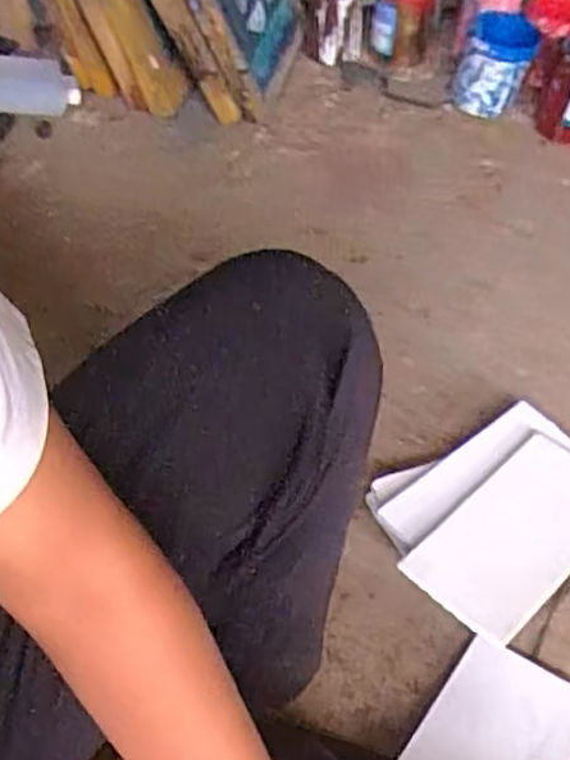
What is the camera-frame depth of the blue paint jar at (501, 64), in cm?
137.8
